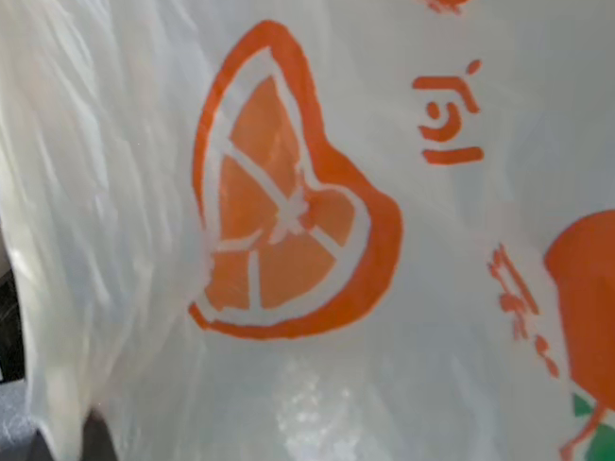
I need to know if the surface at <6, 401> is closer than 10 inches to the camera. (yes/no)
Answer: yes
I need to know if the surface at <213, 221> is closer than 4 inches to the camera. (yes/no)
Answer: no
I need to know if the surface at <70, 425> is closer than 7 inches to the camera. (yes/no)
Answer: yes
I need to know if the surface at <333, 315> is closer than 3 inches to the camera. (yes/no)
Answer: no
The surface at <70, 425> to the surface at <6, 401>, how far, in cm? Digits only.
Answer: 13.1
